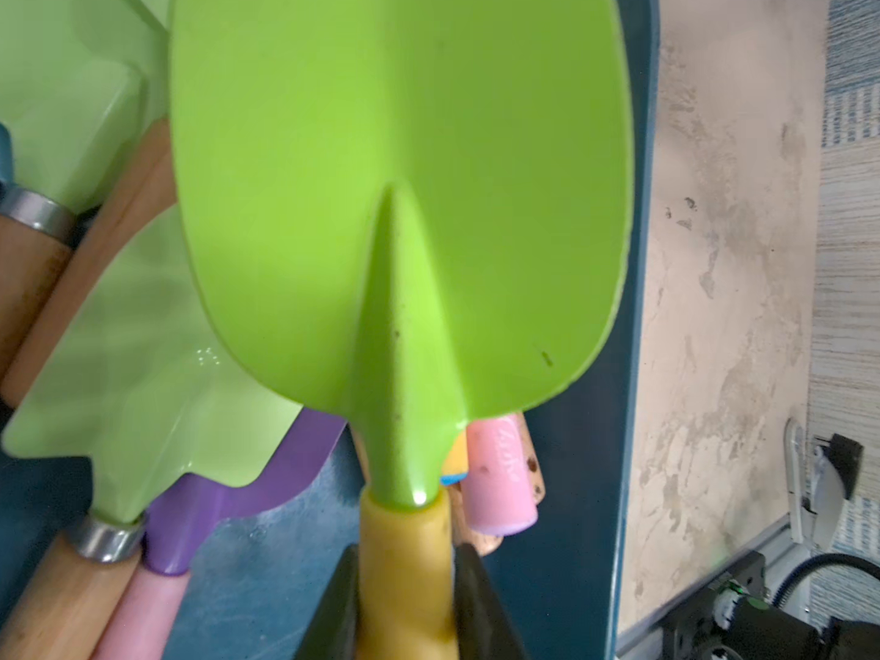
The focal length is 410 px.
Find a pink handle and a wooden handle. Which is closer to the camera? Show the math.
Pink handle: at (130, 646), depth ≈ 12.1 cm
Wooden handle: at (0, 264), depth ≈ 9.7 cm
Depths: 9.7 < 12.1
Answer: wooden handle
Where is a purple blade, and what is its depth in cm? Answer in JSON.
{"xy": [195, 503], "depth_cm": 13.5}
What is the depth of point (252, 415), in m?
0.138
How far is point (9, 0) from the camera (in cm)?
9.2
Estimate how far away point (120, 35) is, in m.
0.108
